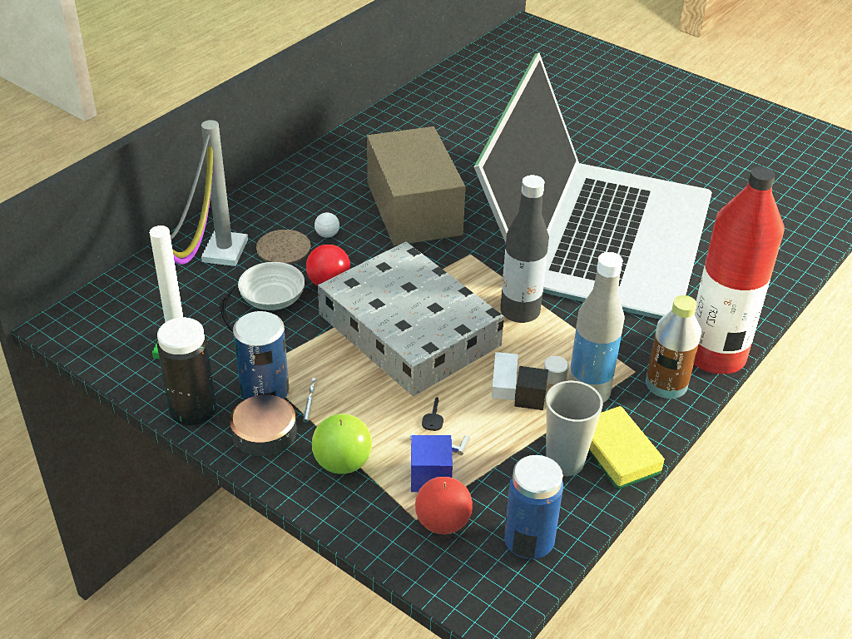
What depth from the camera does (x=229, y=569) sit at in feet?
7.017

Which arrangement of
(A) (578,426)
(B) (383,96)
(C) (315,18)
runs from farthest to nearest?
(C) (315,18) → (B) (383,96) → (A) (578,426)

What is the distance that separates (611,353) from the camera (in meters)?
1.503

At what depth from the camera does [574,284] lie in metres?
1.738

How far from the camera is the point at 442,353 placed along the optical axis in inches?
61.19

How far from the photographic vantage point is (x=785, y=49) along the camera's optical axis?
3.687 meters

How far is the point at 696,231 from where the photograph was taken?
1.843m

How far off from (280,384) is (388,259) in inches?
11.07

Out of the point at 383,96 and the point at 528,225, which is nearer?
the point at 528,225

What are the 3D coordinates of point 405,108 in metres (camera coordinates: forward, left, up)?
(2.126, 0.038, 0.392)

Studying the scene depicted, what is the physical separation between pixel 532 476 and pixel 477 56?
1205 millimetres

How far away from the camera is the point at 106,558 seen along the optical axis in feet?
6.819

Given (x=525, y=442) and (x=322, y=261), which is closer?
(x=525, y=442)

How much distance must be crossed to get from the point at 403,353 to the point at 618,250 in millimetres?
447

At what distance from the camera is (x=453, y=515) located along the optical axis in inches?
53.28

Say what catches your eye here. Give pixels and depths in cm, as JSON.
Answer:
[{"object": "bottle", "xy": [674, 349], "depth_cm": 151.7}]

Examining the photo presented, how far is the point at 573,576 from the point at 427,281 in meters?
0.502

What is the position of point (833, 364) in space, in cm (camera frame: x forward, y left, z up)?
(258.9, -92.2, -10.3)
